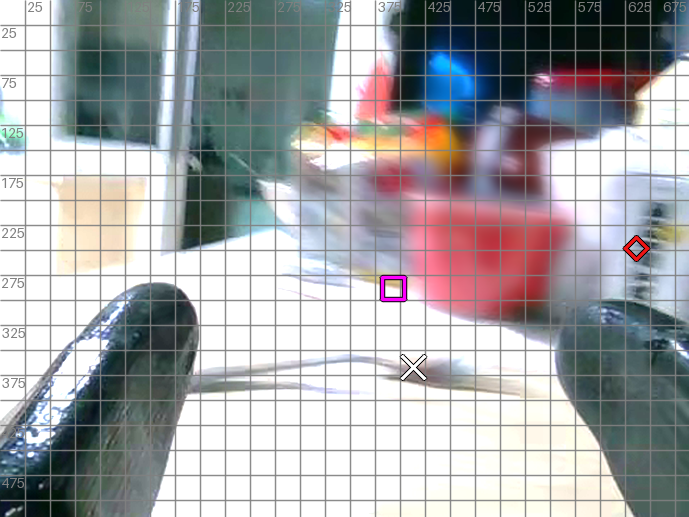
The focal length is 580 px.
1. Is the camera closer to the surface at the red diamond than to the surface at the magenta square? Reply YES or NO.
YES
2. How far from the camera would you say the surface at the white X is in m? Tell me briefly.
Roughly 0.301 metres from the viewpoint.
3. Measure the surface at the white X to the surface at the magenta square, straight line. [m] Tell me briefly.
Close to 0.223 metres.
